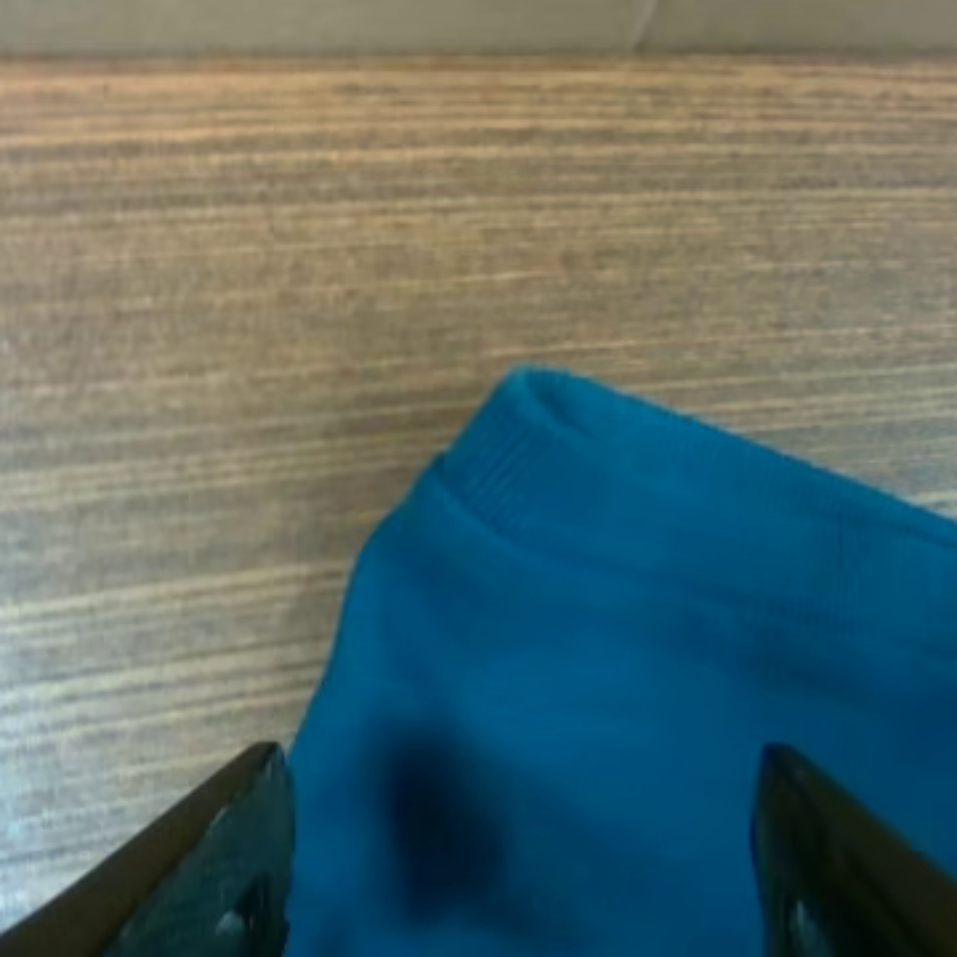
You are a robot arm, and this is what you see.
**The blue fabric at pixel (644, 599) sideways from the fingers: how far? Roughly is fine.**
right 2 cm

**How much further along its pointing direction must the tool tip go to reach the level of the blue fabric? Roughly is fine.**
5 cm

